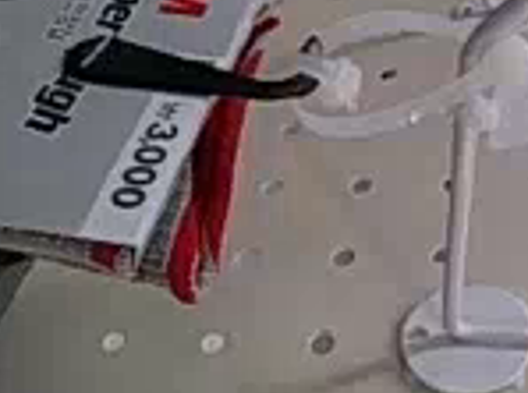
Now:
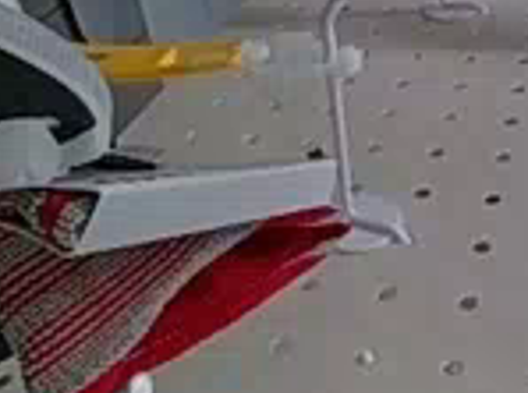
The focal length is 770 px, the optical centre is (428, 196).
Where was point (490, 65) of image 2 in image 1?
out of view
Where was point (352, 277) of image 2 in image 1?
hidden
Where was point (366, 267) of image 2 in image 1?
hidden
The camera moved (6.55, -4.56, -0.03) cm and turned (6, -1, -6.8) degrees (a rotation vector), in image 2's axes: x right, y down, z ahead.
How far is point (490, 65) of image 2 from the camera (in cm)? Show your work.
Match in image 1: out of view, so can't triangulate
Depth by eye ≈ 39.6 cm
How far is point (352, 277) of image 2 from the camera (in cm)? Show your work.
Match in image 1: hidden, so can't triangulate
Depth by eye ≈ 27.7 cm
